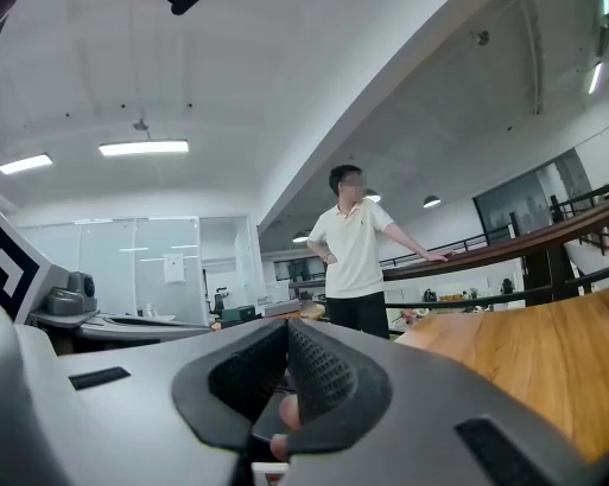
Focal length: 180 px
- So is the spot at (267, 127) further from the camera than 3.7 feet, would you say? Write 1 for yes and 0 for no.
- 1
- For the spot at (350, 312) and the spot at (194, 228), whose distance to the camera is larger?
- The spot at (194, 228).
- Farther one, the spot at (128, 141) or the spot at (387, 256)?
- The spot at (387, 256).
- How far is the spot at (310, 145) from where the picture was taken?
- 5.6 feet.
- What's the distance from my viewpoint to the spot at (382, 202)?
- 21.2 feet.
